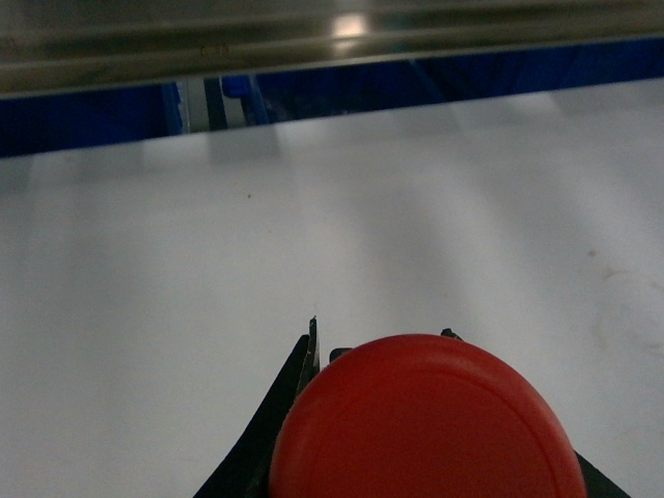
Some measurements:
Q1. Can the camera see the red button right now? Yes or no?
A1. yes

